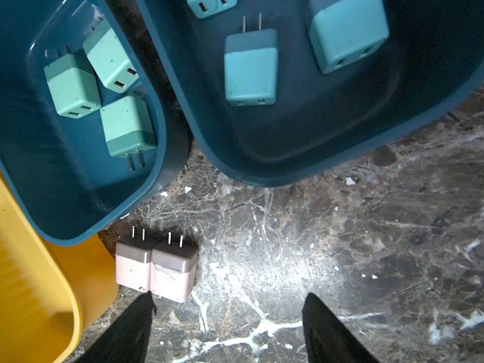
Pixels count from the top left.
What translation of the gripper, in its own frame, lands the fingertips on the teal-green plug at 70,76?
15.9 centimeters left, 8.7 centimeters up and 16.5 centimeters forward

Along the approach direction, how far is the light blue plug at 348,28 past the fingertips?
about 10.4 centimeters

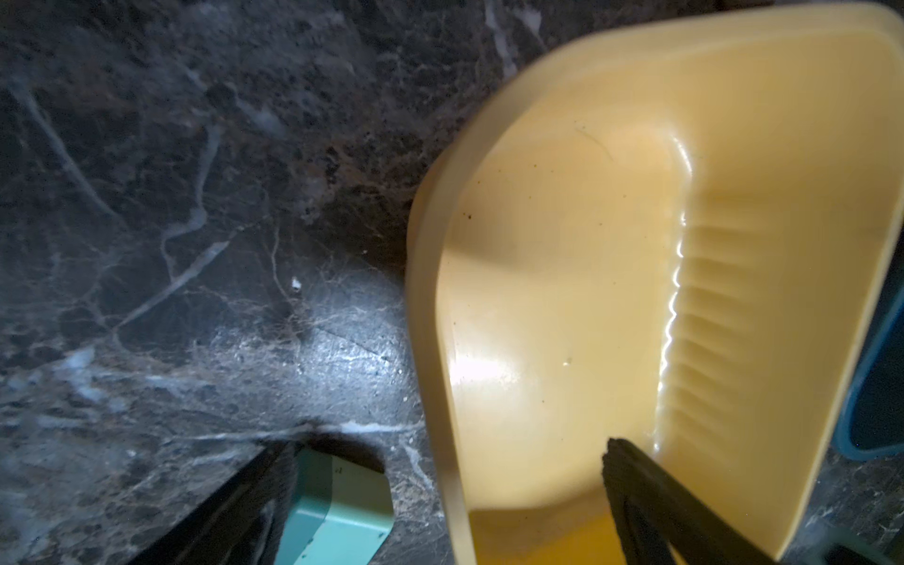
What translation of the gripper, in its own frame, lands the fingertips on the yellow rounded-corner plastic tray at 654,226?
10.2 centimeters right, 3.8 centimeters up and 8.6 centimeters forward

